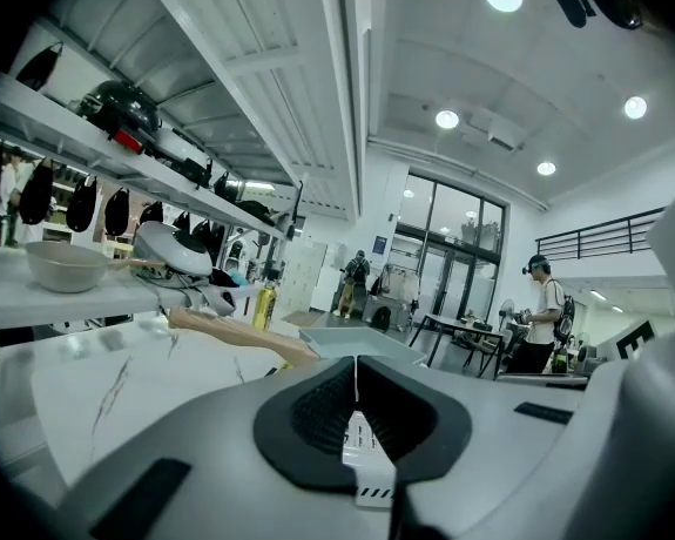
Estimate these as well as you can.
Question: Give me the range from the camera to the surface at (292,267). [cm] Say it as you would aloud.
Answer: Four hundred one centimetres

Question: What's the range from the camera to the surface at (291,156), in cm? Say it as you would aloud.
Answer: Two hundred fifty-four centimetres

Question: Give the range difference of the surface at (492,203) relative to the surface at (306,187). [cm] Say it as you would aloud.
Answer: Sixty-four centimetres

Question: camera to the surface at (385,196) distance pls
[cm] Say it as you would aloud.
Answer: Four hundred thirty-seven centimetres

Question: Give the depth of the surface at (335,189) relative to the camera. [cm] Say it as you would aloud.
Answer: Three hundred forty-one centimetres

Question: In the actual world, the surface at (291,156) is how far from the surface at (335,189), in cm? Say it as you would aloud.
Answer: One hundred twelve centimetres

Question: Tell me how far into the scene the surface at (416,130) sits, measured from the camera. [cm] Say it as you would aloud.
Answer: Three hundred seventy-nine centimetres

